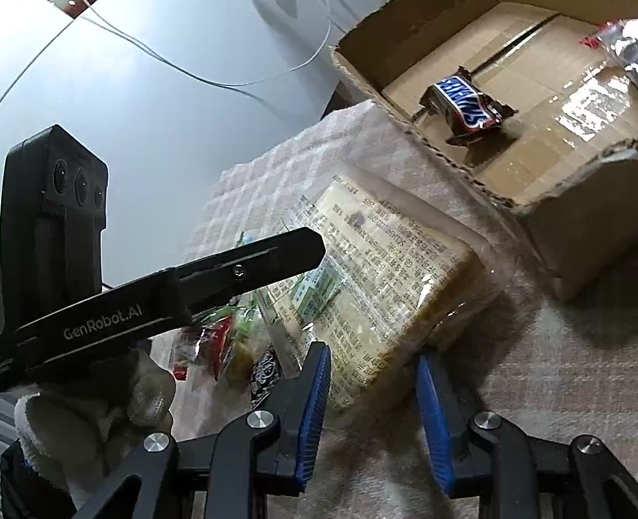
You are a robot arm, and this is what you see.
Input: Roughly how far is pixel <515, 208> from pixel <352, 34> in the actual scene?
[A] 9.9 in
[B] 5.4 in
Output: A
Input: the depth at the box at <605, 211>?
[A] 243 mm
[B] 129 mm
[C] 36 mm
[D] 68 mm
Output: D
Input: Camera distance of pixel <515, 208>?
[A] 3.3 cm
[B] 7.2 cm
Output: B
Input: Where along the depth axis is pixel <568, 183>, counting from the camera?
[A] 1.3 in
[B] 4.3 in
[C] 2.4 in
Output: C
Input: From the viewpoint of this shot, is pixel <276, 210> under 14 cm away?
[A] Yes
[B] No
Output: B
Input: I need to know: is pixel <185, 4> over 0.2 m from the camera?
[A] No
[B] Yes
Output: B
